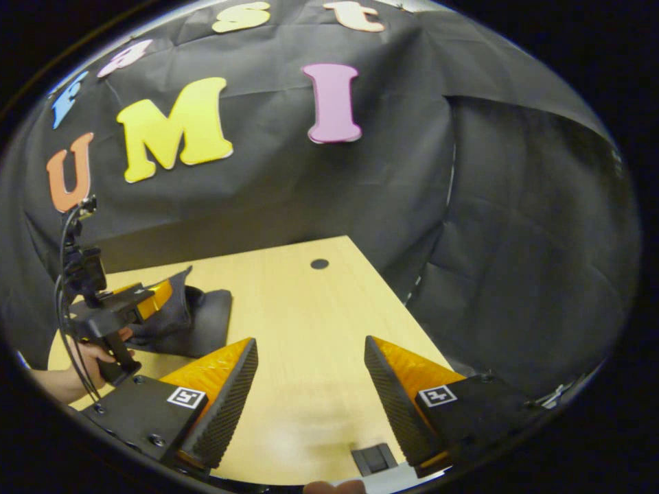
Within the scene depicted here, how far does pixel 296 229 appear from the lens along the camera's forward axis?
692 mm

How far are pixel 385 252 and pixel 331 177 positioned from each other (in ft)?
1.206

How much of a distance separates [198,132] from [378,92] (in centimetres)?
51.6

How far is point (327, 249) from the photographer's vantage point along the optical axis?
2.261 feet

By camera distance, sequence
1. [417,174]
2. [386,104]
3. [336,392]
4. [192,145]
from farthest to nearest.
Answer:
[417,174] > [386,104] > [192,145] > [336,392]

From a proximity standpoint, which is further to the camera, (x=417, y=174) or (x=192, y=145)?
(x=417, y=174)

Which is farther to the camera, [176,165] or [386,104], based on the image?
[386,104]

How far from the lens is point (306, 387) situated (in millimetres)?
284

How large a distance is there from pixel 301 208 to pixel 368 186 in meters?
0.228

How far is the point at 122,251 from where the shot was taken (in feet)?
1.625

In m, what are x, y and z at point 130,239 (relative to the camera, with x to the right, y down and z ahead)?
(-0.625, -0.035, 0.482)

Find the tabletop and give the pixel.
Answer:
[319, 263]

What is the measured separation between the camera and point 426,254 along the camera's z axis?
854 mm

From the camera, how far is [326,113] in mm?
484

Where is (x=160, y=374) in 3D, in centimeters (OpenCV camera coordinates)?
(-33.0, 28.8, 26.4)

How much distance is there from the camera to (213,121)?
40.7 cm

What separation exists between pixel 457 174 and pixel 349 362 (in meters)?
0.734

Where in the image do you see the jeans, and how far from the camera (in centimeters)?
[171, 317], 36.5 centimeters

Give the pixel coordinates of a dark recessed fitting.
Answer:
(375, 458)

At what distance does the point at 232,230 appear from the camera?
607 millimetres
